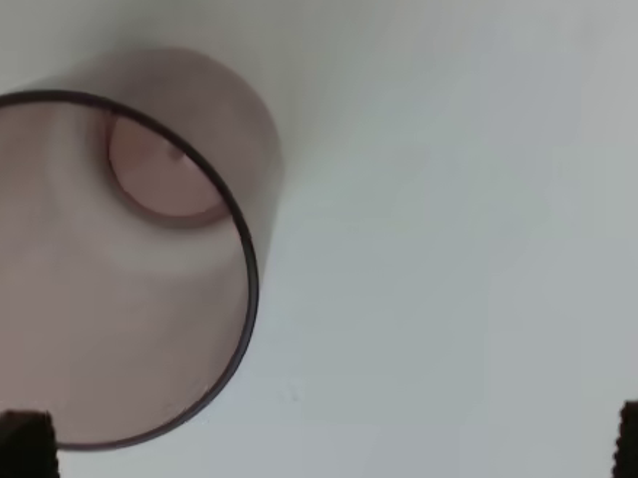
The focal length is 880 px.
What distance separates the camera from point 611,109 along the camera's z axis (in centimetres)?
25.5

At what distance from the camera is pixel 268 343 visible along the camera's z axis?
0.281 m

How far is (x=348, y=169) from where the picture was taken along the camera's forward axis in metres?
0.263

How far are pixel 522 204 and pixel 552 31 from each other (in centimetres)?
5.1

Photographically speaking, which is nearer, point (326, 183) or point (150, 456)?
point (326, 183)

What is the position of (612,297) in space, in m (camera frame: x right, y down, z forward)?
(0.089, 0.018, 0.271)

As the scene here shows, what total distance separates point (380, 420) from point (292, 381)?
0.031 meters

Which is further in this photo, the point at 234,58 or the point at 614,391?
the point at 614,391

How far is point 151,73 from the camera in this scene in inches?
10.14

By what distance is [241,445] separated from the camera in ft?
0.960

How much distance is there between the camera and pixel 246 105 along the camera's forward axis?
25.8 centimetres

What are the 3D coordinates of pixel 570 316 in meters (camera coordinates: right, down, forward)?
(0.077, 0.024, 0.274)

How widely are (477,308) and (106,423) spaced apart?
0.129 m

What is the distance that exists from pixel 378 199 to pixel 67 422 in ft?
0.388

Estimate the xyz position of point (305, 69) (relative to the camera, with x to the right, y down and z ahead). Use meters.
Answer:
(-0.004, -0.049, 0.255)

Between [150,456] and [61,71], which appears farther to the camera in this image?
[150,456]

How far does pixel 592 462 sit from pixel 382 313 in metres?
0.084

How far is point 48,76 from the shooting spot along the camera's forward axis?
0.846 feet

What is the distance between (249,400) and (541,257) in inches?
4.06

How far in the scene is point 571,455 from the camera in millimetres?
288

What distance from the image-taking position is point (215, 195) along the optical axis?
270 millimetres
